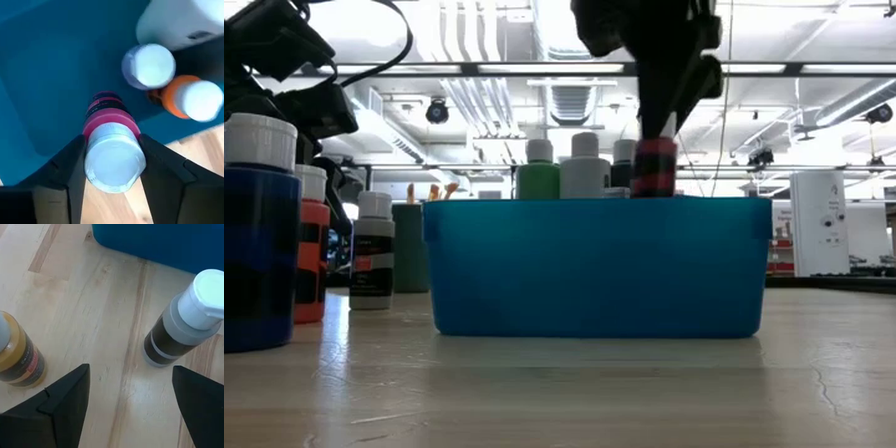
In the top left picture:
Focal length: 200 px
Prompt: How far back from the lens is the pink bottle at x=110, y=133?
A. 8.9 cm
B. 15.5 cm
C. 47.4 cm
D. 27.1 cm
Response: A

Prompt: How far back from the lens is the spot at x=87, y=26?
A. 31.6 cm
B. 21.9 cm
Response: B

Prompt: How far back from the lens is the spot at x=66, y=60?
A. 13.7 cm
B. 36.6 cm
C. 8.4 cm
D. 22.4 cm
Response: D

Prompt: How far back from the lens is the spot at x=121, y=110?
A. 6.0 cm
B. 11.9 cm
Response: B

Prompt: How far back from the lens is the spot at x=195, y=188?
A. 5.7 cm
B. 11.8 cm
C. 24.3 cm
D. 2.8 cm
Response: A

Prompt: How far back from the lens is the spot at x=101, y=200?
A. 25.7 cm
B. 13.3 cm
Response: A

